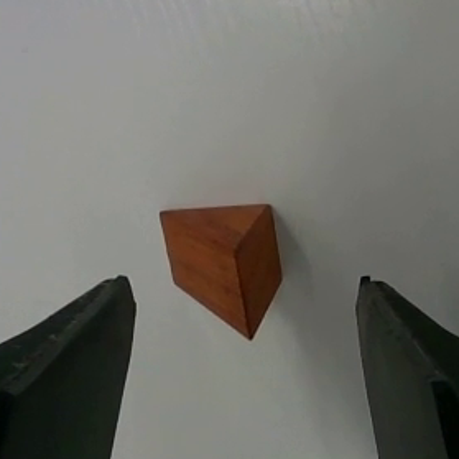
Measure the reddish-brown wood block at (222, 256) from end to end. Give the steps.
Real span ≈ 4.0 cm
Opposite edges: (215, 208), (233, 326)
Apparent span = √((233 − 215)² + (326 − 208)²) = 119 px
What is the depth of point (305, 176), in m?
0.211
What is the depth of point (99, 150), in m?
0.227
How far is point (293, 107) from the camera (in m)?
0.204
